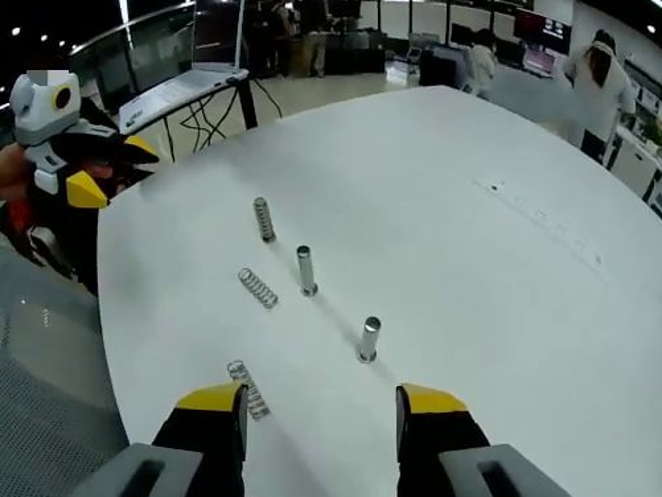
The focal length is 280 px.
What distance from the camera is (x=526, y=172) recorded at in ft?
1.457

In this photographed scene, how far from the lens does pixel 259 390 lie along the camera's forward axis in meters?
0.204

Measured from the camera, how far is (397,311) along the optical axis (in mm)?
254

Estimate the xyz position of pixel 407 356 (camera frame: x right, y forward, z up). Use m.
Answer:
(0.067, 0.222, -0.091)

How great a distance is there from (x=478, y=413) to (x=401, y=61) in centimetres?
553.2

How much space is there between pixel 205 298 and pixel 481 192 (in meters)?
0.412

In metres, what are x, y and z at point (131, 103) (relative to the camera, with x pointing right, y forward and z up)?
(-0.496, 0.507, 0.382)

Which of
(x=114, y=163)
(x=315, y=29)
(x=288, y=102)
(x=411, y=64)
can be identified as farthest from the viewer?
(x=411, y=64)

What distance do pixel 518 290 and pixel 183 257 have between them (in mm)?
401

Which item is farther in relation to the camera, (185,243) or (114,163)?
(185,243)

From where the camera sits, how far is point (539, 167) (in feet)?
1.537

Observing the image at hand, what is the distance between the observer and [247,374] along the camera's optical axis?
0.682 feet

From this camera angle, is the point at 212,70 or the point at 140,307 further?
the point at 212,70

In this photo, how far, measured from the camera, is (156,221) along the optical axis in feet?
1.224

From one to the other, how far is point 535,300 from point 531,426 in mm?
141

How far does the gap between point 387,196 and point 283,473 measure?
1.135 feet

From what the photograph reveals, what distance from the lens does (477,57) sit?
1.758 m

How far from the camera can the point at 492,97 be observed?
2.866 ft

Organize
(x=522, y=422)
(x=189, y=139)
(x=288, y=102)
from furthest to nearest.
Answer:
(x=288, y=102)
(x=189, y=139)
(x=522, y=422)

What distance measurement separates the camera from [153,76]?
3.799 metres

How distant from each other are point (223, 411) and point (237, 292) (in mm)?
208

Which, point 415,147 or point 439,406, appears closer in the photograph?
point 439,406

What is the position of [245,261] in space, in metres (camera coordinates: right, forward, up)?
(-0.097, 0.306, -0.014)
